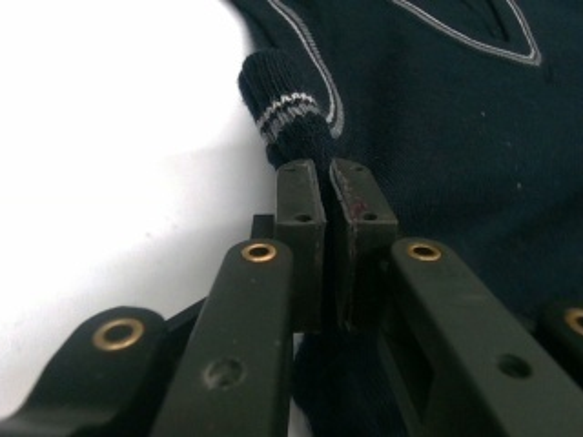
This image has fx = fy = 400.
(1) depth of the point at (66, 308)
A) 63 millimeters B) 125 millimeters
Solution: B)
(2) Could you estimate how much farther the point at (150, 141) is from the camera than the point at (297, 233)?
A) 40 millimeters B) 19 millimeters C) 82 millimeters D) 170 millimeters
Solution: C)
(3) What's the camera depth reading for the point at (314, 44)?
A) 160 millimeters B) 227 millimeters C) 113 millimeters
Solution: B)
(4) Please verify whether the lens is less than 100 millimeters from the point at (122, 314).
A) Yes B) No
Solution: A)
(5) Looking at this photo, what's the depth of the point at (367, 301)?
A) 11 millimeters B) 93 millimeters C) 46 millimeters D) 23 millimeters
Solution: B)
